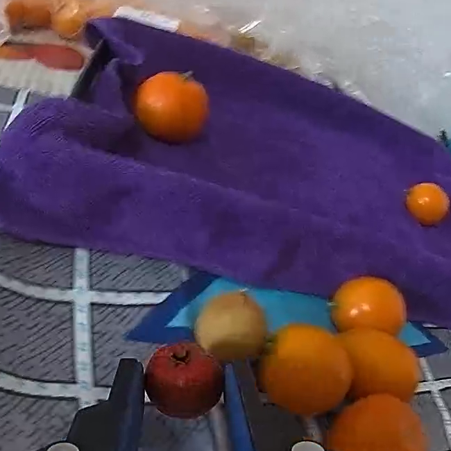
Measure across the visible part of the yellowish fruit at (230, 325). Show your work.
True size ≈ 2.5 cm
Edges: (194, 331), (266, 321)
Apparent size = sqrt((266 - 194)^2 + (331 - 321)^2) = 73 px
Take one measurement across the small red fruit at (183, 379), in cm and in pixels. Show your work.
True size ≈ 2.1 cm
Edges: (183, 343), (183, 418)
Apparent size = 418 - 343 = 75 px
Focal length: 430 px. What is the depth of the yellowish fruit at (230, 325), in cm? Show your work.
Depth = focal length * true size / apparent size = 430 * 2.5 / 73 = 14.7 cm
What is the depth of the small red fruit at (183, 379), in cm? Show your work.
Depth = focal length * true size / apparent size = 430 * 2.1 / 75 = 12.0 cm
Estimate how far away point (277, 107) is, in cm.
32.7
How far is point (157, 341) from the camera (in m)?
0.15
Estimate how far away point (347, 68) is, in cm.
37.5
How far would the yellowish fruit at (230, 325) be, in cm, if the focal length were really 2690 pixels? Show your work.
Depth = focal length * true size / apparent size = 2690 * 2.5 / 73 = 92.1 cm
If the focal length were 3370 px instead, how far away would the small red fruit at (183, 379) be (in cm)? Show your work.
Depth = focal length * true size / apparent size = 3370 * 2.1 / 75 = 94.4 cm
